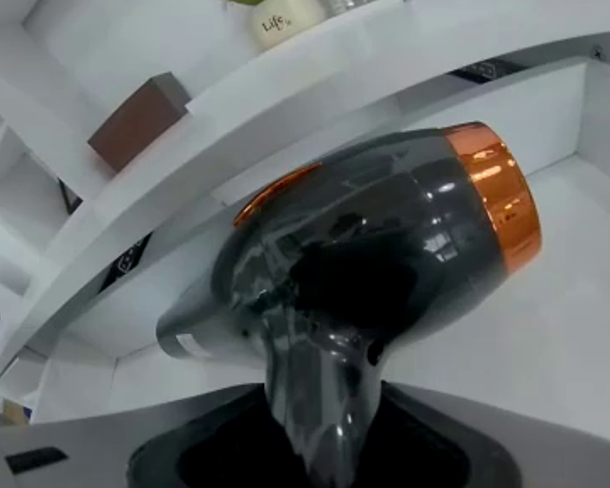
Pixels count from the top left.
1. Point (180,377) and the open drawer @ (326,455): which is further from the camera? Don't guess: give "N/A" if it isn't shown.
N/A
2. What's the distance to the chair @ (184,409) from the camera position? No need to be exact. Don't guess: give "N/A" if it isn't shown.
N/A
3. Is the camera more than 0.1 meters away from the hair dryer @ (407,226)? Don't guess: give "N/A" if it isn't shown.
No.
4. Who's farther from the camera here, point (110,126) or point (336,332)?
Point (110,126), I'd say.
